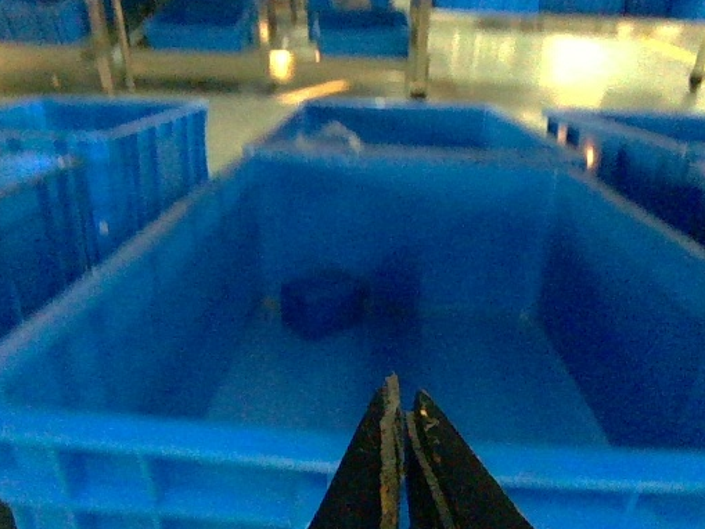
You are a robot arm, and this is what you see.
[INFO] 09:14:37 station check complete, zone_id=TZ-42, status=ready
Input: please estimate depth for the point at (107,519)
I need it in centimetres. A rough figure will do.
Output: 17
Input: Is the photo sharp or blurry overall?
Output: Blurry overall
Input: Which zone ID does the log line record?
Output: The log line records zone ID TZ-42.
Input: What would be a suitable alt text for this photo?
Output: A dark gripper points toward a large blue bin with a small dark blue object inside and more blue bins around it.
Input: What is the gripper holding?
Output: Nothing that can be seen
